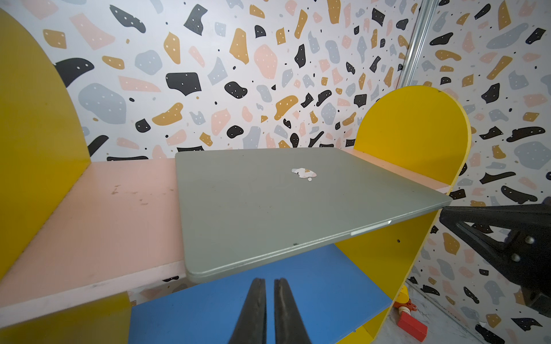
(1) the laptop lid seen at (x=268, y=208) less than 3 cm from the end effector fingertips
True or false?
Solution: false
